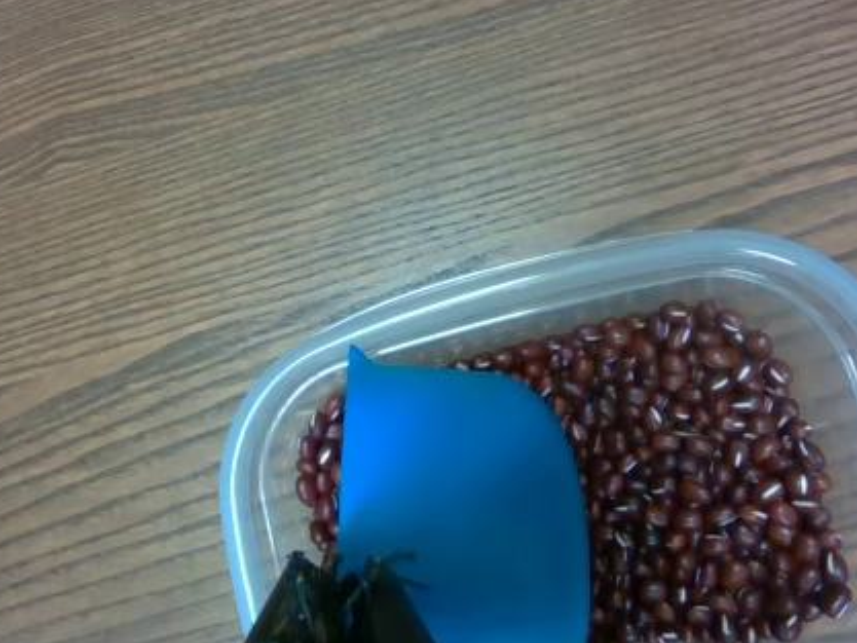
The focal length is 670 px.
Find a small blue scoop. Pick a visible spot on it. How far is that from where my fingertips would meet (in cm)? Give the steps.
Where the fingertips would meet: pixel (356, 599), depth ≈ 9.5 cm
Small blue scoop: pixel (461, 494), depth ≈ 11.8 cm
Ahead = object depth - fingertip depth = 11.8 - 9.5 = 2.3 cm
Right of the fingertips ≈ 1.8 cm
Down from the fingertips ≈ -1.0 cm
Straight-line distance = sqrt(ahead^2 + right^2 + down^2) = sqrt(2.3^2 + 1.8^2 + (-1.0)^2) = 3.1 cm
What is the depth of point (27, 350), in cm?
26.0
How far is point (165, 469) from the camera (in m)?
0.245
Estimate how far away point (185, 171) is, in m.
0.256
